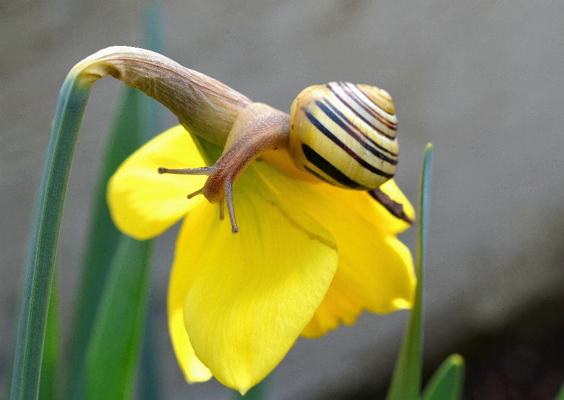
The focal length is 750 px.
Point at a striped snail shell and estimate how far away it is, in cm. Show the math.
Pixel: (345, 134)
Endpoints: (294, 100), (395, 169)
Span in pixels = √((395 - 294)² + (169 - 100)²) = 122 px
Actual span ≈ 1.9 cm
Distance from the camera = focal length × actual span / span in pixels = 750 × 1.9 / 122 = 11.7 cm
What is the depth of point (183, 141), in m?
0.154
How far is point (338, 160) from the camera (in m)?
0.118
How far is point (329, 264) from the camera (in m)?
0.124
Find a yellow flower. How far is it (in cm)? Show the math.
Pixel: (260, 262)
Endpoints: (114, 220), (410, 298)
Span in pixels = √((410 - 114)² + (298 - 220)²) = 306 px
Actual span ≈ 5.4 cm
Distance from the camera = focal length × actual span / span in pixels = 750 × 5.4 / 306 = 13.2 cm
